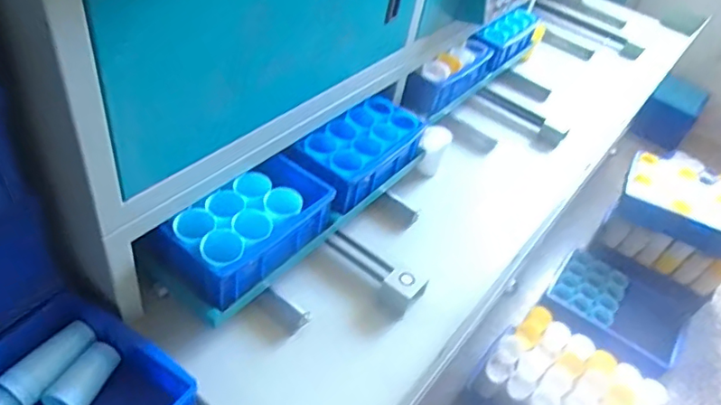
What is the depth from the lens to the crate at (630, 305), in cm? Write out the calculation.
Edge pixels: (558, 270), (683, 344)
True span across the line of sight ≈ 43.8 cm
Span in the image = √((683 - 558)² + (344 - 270)²) = 145 px
Focal length ≈ 560 px
Distance = focal length × true span / span in the image = 560 × 43.8 / 145 = 169.2 cm
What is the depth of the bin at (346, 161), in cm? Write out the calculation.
Edge pixels: (332, 204), (424, 128)
True span across the line of sight ≈ 24.1 cm
Span in the image = √((424 - 332)² + (204 - 128)²) = 119 px
Distance = focal length × true span / span in the image = 560 × 24.1 / 119 = 113.4 cm
